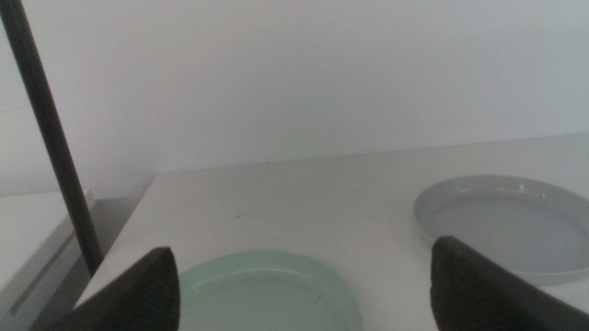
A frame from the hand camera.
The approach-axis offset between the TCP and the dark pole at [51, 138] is 28.0 centimetres.
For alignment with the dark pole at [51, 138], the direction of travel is left.
